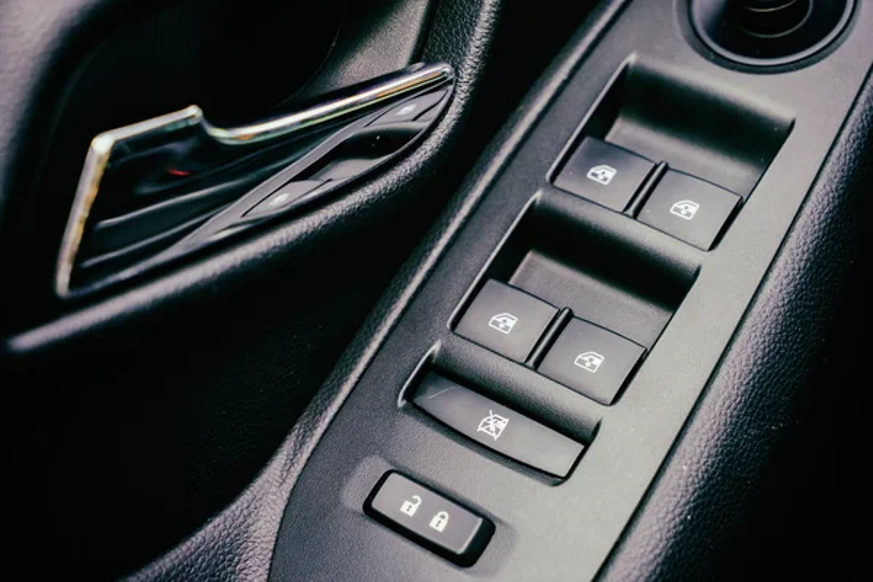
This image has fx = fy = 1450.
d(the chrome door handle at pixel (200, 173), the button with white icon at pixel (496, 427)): 9.9cm.
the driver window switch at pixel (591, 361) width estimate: 2.3cm.
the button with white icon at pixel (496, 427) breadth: 4.5cm.
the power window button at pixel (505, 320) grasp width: 2.3cm.
